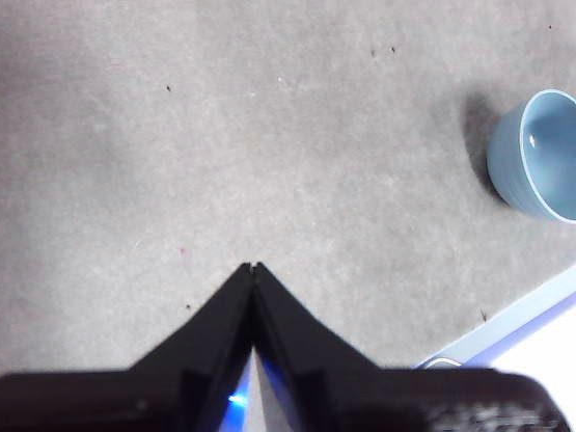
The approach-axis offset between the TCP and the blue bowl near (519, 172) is 266 millimetres.
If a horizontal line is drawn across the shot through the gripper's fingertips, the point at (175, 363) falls below it.
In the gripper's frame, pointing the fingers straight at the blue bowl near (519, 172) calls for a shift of 221 millimetres to the right and 58 millimetres down.
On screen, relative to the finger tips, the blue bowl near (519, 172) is higher.
